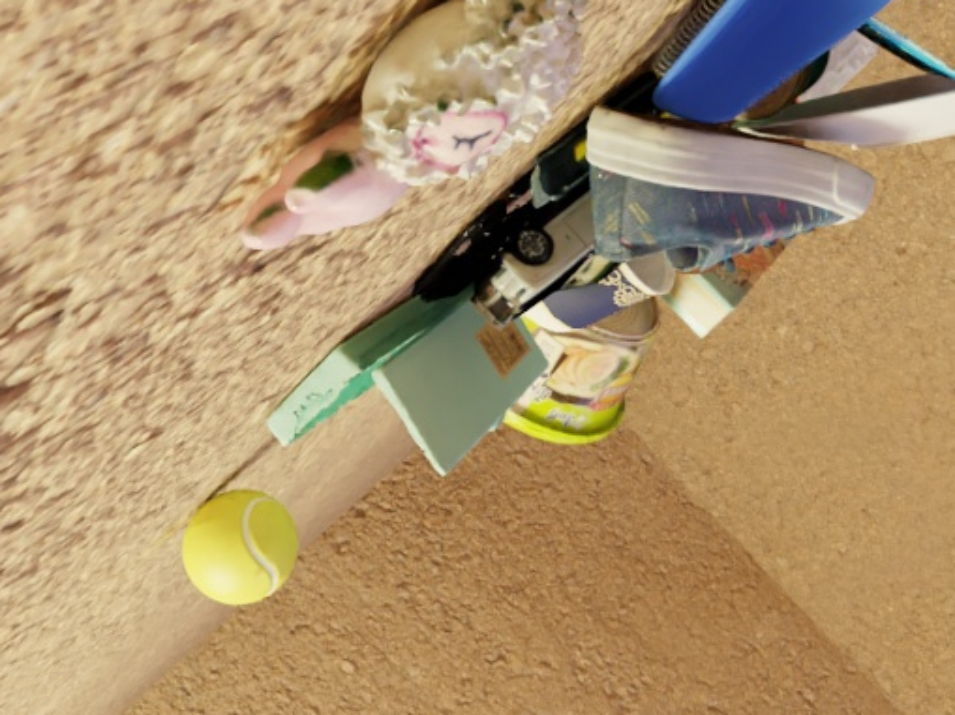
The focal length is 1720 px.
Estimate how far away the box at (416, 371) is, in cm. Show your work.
Opposite edges: (268, 428), (546, 361)
Real size ≈ 16.0 cm
Size in pixels = √((546 - 268)² + (428 - 361)²) = 286 px
Distance = focal length · real size / size in pixels = 1720 · 16.0 / 286 = 96.2 cm
